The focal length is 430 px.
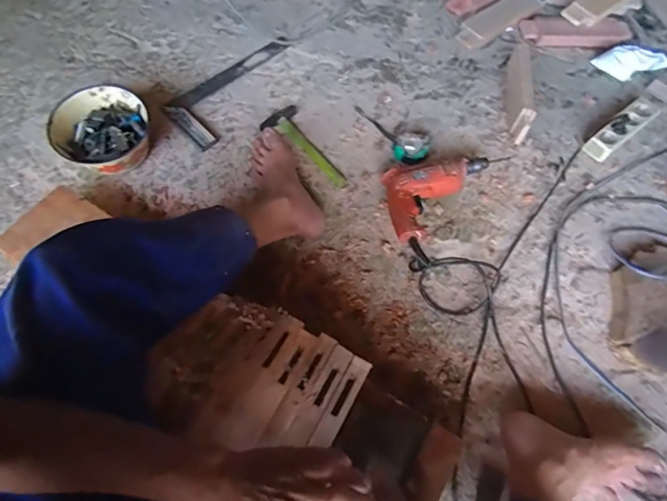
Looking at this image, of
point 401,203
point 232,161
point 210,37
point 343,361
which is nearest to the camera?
point 343,361

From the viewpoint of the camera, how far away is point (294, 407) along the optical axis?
0.58 meters

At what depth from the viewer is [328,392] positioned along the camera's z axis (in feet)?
1.93

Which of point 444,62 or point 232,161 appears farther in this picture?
point 444,62

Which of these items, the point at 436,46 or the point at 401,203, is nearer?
the point at 401,203

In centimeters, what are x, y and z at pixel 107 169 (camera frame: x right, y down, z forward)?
(-44.1, -15.7, 84.1)

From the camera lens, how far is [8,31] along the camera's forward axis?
1008 mm

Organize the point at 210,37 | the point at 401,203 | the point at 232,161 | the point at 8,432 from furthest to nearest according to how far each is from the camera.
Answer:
the point at 210,37
the point at 232,161
the point at 401,203
the point at 8,432

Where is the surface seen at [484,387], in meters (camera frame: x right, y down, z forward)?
(0.255, 0.232, 0.729)

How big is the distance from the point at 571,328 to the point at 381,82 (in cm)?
66.8

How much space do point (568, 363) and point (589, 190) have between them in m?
0.37

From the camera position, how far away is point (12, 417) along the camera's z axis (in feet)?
1.30

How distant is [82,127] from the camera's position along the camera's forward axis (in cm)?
84.5

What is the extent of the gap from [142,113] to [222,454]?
2.336 ft

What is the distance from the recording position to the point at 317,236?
2.694ft

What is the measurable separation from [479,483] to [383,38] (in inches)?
39.40

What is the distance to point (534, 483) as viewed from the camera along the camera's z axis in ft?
1.94

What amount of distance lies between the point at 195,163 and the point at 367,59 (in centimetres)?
49.1

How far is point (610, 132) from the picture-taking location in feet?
3.02

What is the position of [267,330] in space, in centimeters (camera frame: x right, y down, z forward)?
(-9.5, 11.5, 62.0)

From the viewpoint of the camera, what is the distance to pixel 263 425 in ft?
1.86

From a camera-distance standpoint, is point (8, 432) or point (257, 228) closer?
point (8, 432)

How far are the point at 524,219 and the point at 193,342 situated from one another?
0.67 meters
